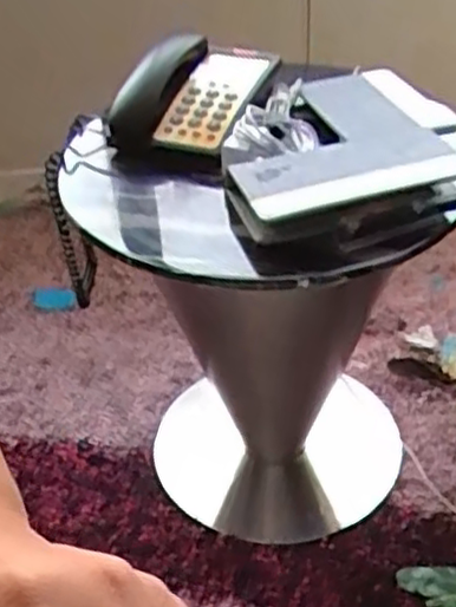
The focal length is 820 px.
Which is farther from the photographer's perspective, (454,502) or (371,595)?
(454,502)

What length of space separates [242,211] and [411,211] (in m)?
0.169

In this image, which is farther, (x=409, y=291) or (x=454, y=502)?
(x=409, y=291)

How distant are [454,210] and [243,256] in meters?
0.228

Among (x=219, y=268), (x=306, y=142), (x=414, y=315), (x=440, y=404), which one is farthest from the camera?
(x=414, y=315)

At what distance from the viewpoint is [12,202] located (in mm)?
1773

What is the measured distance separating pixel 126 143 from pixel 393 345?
675mm

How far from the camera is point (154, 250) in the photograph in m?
0.838

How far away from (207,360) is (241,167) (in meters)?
0.301

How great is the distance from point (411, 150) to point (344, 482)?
2.208 feet

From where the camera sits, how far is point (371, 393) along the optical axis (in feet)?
4.346

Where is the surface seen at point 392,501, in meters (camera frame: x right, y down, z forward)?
(0.242, 0.290, 1.187)

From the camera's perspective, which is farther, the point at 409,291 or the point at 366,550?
the point at 409,291

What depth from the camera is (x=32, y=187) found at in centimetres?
174.3

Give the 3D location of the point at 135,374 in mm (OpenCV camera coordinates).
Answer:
(-158, 122, 1394)

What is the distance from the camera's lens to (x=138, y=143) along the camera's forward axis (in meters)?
0.957

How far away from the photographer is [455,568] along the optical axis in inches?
42.91

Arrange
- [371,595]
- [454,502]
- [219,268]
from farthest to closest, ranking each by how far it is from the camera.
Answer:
[454,502], [371,595], [219,268]

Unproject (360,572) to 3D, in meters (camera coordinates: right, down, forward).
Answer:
(0.184, 0.371, 1.111)

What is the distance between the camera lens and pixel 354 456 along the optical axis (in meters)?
1.345

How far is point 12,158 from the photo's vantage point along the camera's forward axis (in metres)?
1.876

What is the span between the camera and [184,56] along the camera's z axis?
1.028 m

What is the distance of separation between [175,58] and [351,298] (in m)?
0.387
